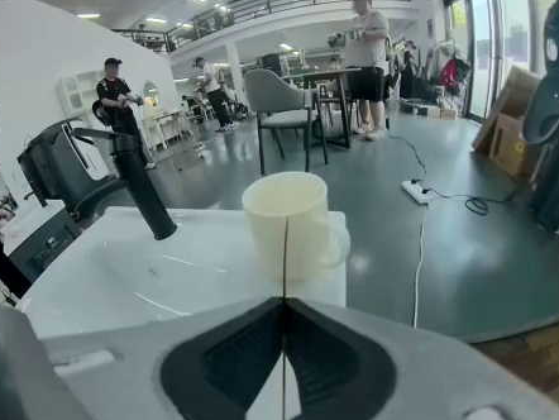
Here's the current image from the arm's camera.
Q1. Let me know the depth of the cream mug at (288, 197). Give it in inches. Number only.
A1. 8.2

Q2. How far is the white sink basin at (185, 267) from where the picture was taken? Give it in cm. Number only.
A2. 25.7

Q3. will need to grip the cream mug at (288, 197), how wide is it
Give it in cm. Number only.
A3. 7.1

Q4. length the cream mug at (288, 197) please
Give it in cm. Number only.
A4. 11.4

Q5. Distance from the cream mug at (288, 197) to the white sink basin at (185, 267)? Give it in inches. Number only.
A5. 7.5

